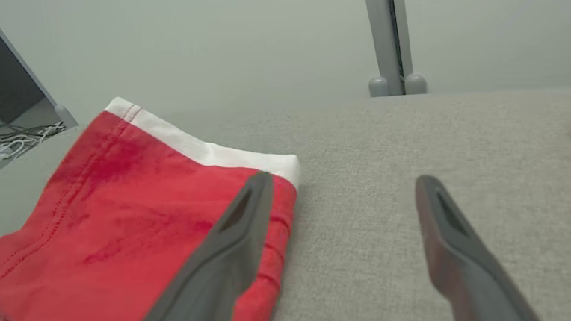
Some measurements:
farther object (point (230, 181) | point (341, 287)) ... point (230, 181)
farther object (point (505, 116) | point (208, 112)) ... point (208, 112)
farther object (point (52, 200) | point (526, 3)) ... point (526, 3)
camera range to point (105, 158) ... 26 cm
